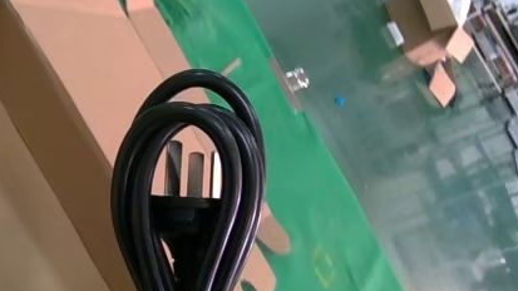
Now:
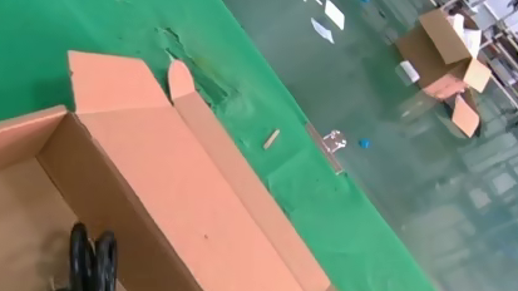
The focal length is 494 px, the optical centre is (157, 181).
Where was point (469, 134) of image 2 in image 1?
[444, 104]
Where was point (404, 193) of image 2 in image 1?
[372, 155]
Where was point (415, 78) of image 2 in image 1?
[400, 41]
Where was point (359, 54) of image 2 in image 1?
[348, 12]
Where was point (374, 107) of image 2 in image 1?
[355, 66]
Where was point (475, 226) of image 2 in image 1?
[437, 194]
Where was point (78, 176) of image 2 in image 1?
[10, 68]
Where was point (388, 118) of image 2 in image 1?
[367, 80]
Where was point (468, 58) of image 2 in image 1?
[454, 26]
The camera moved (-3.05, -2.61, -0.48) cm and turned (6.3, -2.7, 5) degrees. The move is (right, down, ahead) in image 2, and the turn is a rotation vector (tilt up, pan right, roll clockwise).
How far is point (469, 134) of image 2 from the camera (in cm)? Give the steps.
In image 1: (444, 104)
Lens distortion: small
Without the rotation = (444, 104) rotated by (-6.3, 2.7, -5) degrees = (466, 131)
Parallax in x = 466 − 469 = -3 px, too small to triangulate
Estimated depth ≈ 414.2 cm
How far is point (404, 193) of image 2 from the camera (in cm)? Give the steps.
In image 1: (372, 155)
Lens distortion: small
Without the rotation = (372, 155) rotated by (-6.3, 2.7, -5) degrees = (399, 189)
Parallax in x = 399 − 404 = -5 px, too small to triangulate
Estimated depth ≈ 284.6 cm
